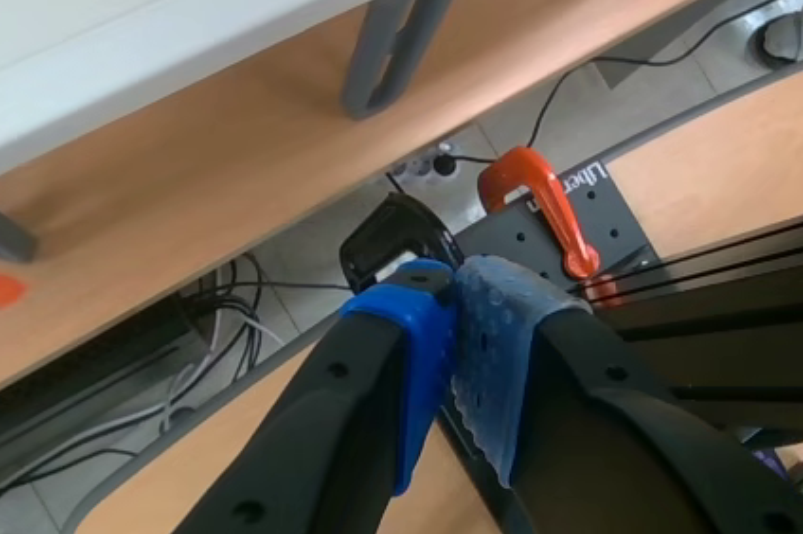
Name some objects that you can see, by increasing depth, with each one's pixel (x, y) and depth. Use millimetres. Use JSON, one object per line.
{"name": "orange clamp", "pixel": [519, 167], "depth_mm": 499}
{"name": "white cable", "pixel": [188, 375], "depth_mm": 1104}

